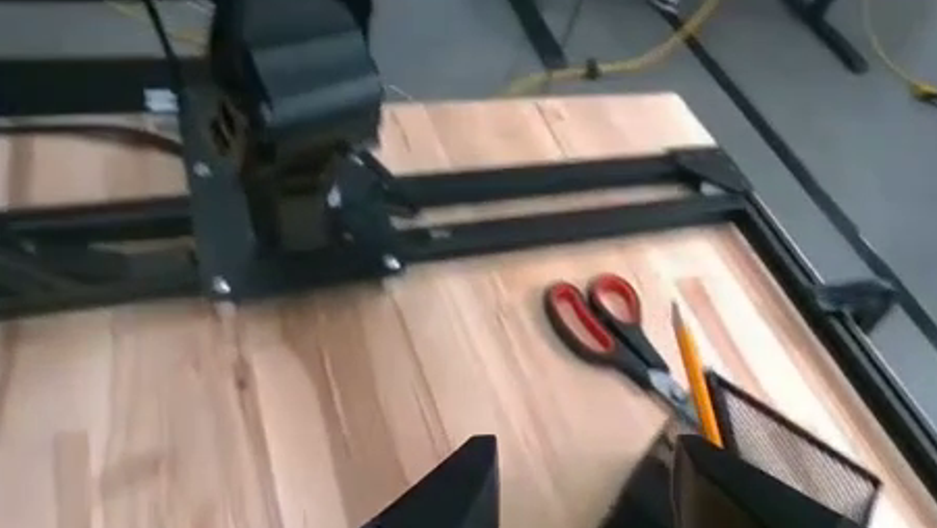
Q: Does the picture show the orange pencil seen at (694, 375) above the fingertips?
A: Yep.
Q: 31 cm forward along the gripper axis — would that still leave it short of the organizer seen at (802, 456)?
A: nope
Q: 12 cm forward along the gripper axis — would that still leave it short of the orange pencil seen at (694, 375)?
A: yep
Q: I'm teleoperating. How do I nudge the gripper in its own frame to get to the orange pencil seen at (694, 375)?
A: Move 6.8 cm right, 7.2 cm down and 20.7 cm forward.
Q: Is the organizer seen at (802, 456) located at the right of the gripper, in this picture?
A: yep
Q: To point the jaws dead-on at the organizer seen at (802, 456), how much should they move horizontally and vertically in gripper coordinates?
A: The sideways and vertical offset from the gripper's axis to the organizer seen at (802, 456) is 12.6 cm right and 11.5 cm down.
